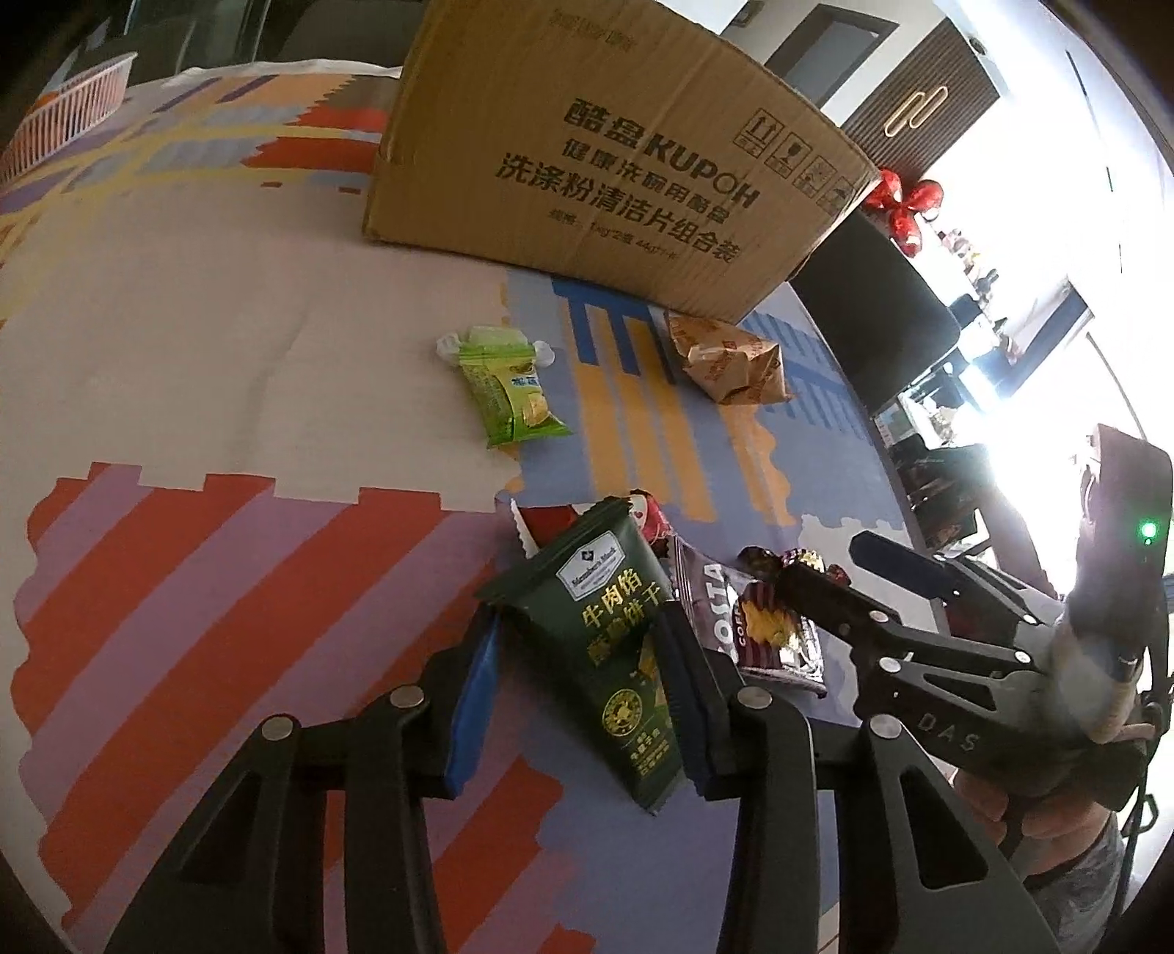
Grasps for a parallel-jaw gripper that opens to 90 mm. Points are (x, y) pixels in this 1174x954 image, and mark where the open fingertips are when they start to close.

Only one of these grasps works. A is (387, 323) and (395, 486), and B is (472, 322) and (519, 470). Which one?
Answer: B

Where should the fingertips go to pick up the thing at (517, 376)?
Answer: [[462, 311], [576, 484]]

